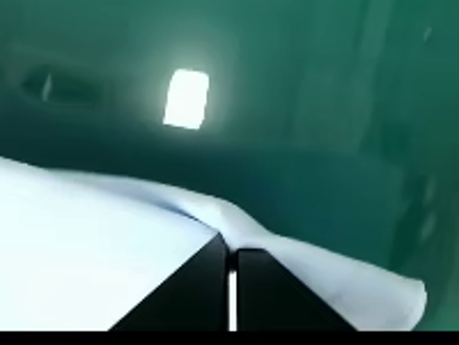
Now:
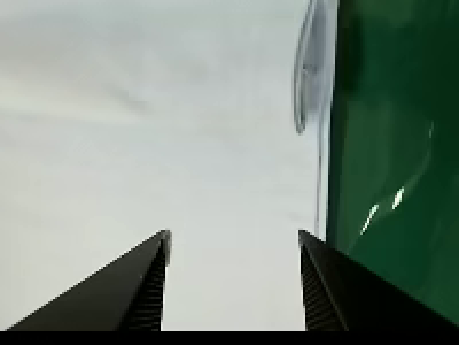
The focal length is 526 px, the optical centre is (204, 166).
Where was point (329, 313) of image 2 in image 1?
on the gripper
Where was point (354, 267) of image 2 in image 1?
on the gripper
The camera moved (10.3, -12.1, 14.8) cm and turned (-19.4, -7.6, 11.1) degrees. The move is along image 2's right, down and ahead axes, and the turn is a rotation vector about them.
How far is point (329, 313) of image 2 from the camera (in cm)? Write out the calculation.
Same point in image 1: it moves with the camera, so can't triangulate
Depth ~ 13.1 cm
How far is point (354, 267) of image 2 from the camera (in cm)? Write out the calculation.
Same point in image 1: it moves with the camera, so can't triangulate
Depth ~ 13.3 cm
